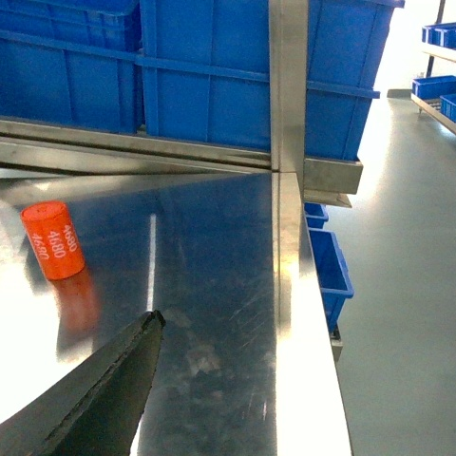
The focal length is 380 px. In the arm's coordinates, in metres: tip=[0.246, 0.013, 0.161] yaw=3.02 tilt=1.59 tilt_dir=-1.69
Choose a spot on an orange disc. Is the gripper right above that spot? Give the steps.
Orange disc: pixel (47, 222)
Going straight down, the gripper lands: below the picture
Offset right in the picture ≈ -0.266 m
Offset up in the picture ≈ 0.293 m
Picture right, in the arm's axes = (cos(yaw), sin(yaw)) = (cos(3.02), sin(3.02)) = (-0.993, 0.121)
Picture up, in the arm's axes = (-sin(yaw), cos(yaw)) = (-0.121, -0.993)
Move = offset right × picture right + offset up × picture up = -0.266 × (-0.993, 0.121) + 0.293 × (-0.121, -0.993) = (0.229, -0.323) m
Target = tip + move = (0.246, 0.013) + (0.229, -0.323) = (0.475, -0.310) m
Length of the move = √(0.229² + (-0.323)²) = 0.396 m
Lined up (within 0.02 m)? 0.396 ≥ 0.02, so no
